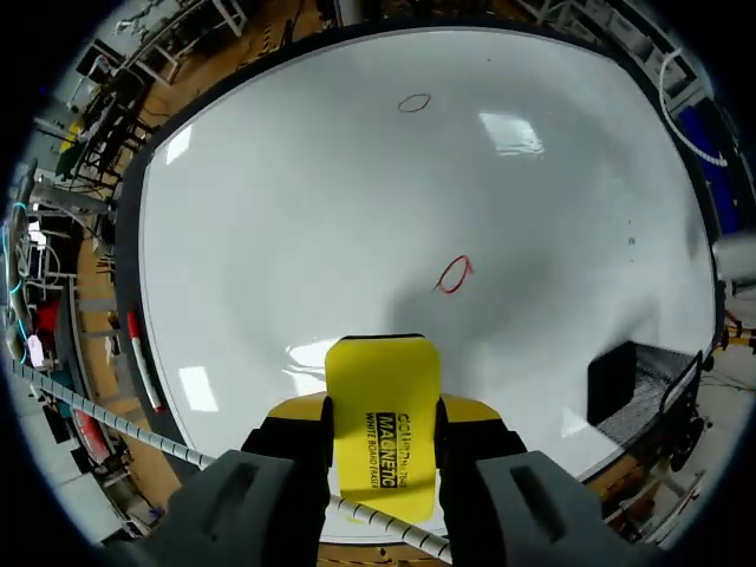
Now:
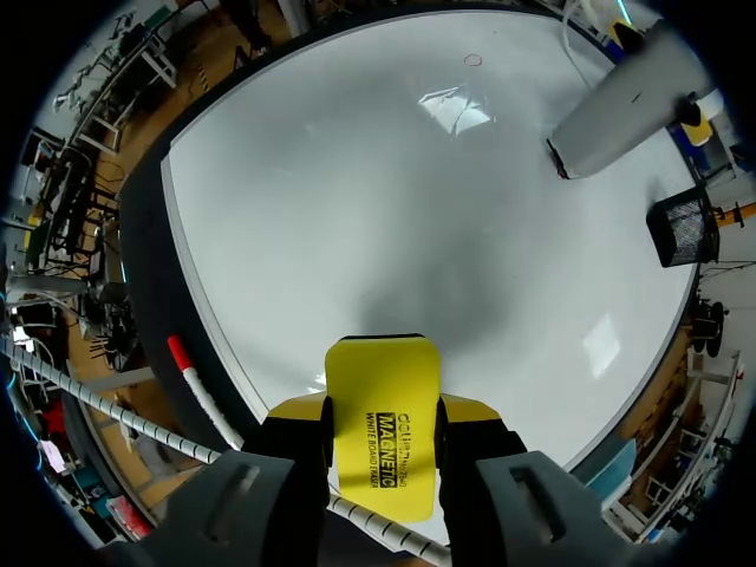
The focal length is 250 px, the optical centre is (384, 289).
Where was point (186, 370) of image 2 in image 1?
[134, 338]
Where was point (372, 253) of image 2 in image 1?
[221, 317]
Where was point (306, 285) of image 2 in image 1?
[188, 320]
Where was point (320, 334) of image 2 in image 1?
[191, 356]
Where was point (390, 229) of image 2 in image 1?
[234, 304]
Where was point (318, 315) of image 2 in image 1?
[191, 343]
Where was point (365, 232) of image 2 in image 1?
[220, 299]
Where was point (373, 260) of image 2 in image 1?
[221, 322]
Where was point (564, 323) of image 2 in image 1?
hidden
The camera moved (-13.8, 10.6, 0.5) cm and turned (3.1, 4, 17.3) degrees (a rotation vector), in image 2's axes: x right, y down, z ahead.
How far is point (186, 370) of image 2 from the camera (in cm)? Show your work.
In image 1: (134, 338)
Lens distortion: too large to triangulate
Depth by eye ≈ 17.3 cm
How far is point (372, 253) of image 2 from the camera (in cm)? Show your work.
In image 1: (221, 317)
Lens distortion: too large to triangulate
Depth by eye ≈ 17.5 cm
